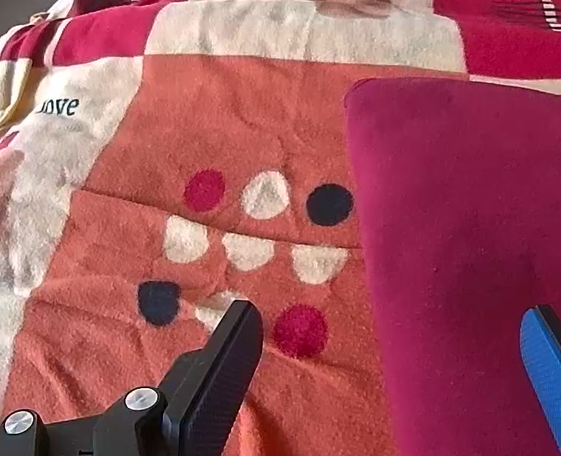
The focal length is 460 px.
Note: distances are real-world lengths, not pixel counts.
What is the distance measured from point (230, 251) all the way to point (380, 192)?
0.321 ft

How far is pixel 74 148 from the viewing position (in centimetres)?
32.2

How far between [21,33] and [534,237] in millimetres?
518

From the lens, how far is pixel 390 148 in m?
0.226

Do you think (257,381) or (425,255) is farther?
(257,381)

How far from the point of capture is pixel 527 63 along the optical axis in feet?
0.916

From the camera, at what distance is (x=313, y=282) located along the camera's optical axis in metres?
0.244

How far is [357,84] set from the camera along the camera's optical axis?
0.268 meters

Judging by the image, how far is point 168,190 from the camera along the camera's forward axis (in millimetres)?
298

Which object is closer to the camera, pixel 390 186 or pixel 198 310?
pixel 390 186

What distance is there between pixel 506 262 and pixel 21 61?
467mm

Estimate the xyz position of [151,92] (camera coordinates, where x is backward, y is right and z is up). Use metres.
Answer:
(-0.347, -0.108, 0.105)

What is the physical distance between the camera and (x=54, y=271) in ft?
0.884

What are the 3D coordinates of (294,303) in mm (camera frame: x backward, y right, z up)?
(-239, 6, -40)

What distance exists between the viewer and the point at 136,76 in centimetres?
35.7

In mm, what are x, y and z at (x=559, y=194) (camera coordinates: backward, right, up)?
(-175, 123, 14)

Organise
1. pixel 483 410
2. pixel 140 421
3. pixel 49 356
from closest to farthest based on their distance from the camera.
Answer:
pixel 140 421 → pixel 483 410 → pixel 49 356

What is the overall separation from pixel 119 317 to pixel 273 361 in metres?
0.093

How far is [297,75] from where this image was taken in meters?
0.323

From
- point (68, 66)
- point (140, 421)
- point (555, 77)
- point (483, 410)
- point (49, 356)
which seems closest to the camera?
point (140, 421)

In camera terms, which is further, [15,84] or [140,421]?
[15,84]

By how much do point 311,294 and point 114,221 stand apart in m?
0.139

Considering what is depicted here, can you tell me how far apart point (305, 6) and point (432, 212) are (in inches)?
9.52
